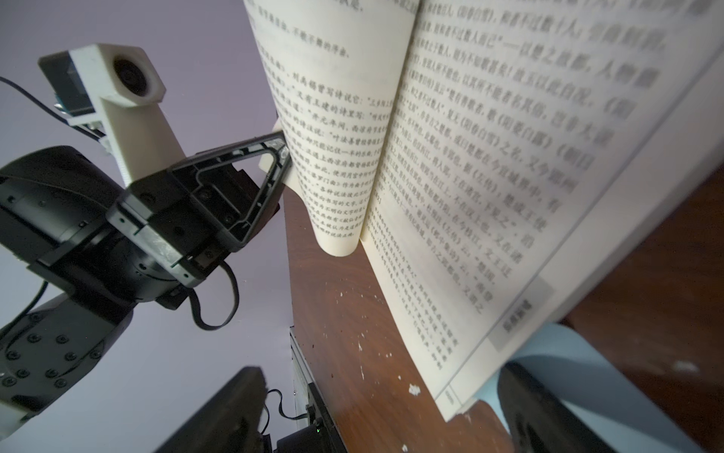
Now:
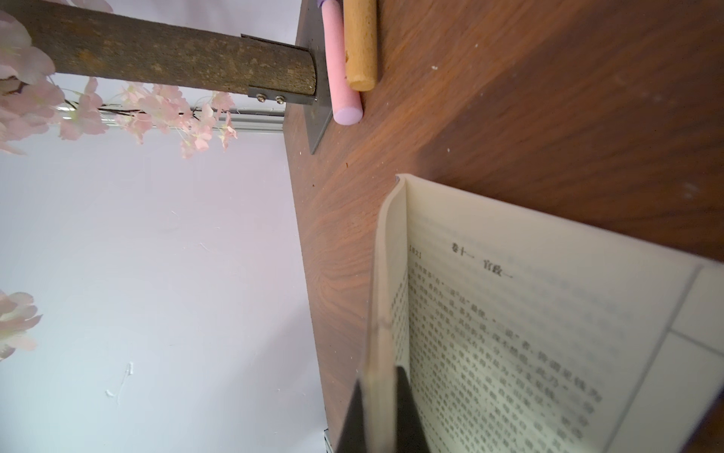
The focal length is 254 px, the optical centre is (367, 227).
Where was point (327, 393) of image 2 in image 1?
[297, 281]
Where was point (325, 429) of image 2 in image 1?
[292, 323]
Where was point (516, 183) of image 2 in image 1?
out of view
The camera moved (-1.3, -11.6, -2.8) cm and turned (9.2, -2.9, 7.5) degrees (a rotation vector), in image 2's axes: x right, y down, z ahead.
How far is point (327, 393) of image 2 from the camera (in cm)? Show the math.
In image 1: (297, 281)
Lens distortion: small, but non-square pixels can throw off triangulation
Depth by eye ~ 50.0 cm
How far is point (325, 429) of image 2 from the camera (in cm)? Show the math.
In image 1: (292, 323)
Lens distortion: small, but non-square pixels can throw off triangulation
Depth by eye ~ 59.4 cm
